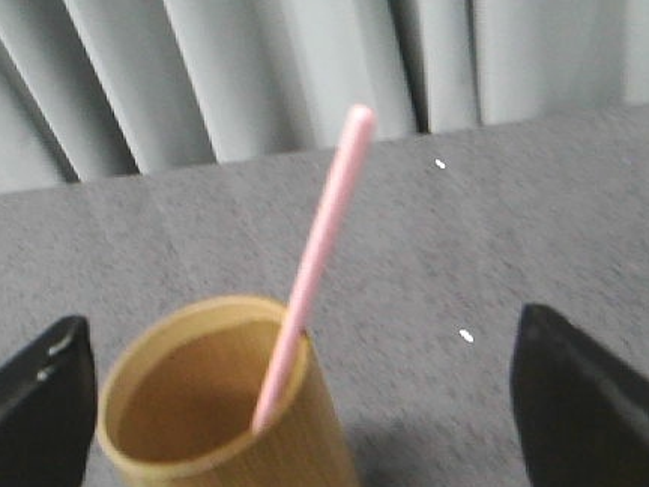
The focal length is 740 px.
Distance from the claw tips to the cup at [208, 480] is estimated at 14.4 cm.
